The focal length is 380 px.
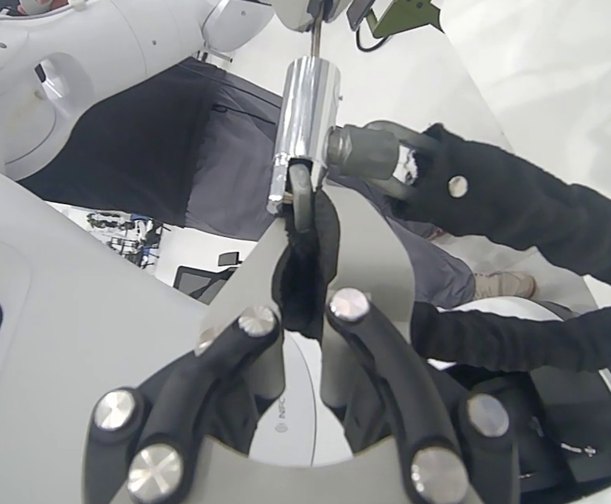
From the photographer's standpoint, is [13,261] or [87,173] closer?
[13,261]

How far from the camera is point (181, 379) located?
0.071 metres

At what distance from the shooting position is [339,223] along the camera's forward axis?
0.100m

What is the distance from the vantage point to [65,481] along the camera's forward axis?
197mm

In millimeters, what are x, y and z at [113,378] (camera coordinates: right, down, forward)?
(-117, 78, 232)

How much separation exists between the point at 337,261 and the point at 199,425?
47mm

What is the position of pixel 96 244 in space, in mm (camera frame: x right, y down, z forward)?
(-149, -5, 265)

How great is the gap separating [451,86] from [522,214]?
1610 mm

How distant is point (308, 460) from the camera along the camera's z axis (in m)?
0.324

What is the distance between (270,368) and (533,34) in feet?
1.507

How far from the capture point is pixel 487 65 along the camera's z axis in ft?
1.377

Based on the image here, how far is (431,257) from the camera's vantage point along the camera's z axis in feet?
3.546

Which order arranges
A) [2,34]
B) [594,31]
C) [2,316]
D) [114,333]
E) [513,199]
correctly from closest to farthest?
[513,199]
[2,316]
[114,333]
[2,34]
[594,31]

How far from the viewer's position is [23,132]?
320 millimetres

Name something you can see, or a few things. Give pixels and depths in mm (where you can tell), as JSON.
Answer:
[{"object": "cylinder", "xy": [309, 116], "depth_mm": 117}, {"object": "thin blade", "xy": [315, 38]}, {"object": "black-sleeved cable", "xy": [586, 232]}]

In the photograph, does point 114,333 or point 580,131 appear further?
point 580,131

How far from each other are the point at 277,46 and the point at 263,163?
3.245 meters

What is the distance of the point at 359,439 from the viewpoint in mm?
79
